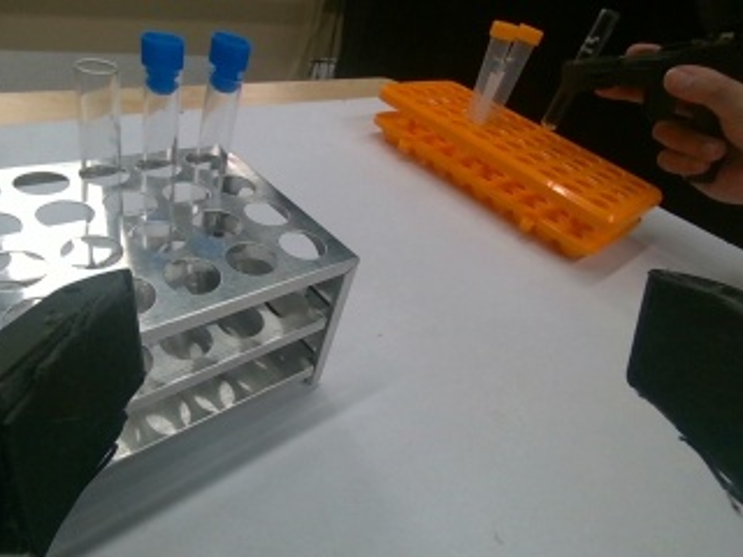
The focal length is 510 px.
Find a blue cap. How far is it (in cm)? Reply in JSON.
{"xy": [163, 45], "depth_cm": 18.3}
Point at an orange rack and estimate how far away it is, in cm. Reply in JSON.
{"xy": [572, 200], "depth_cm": 37.3}
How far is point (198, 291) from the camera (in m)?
0.162
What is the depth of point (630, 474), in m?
0.244
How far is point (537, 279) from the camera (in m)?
0.364
